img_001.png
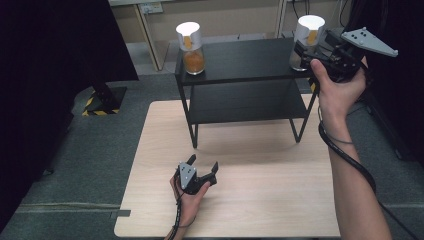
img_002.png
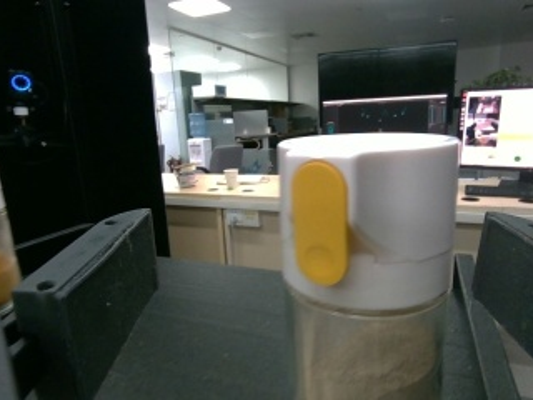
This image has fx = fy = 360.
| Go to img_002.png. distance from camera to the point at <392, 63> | 4.2 meters |
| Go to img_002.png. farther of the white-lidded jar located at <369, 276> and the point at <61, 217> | the point at <61, 217> |
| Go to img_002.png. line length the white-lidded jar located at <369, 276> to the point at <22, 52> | 1.5 meters |
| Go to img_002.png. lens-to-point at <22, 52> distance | 1.2 meters |
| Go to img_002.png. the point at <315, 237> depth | 0.1 meters |
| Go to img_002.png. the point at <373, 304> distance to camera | 0.1 meters |
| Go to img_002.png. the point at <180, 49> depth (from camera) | 4.8 meters |
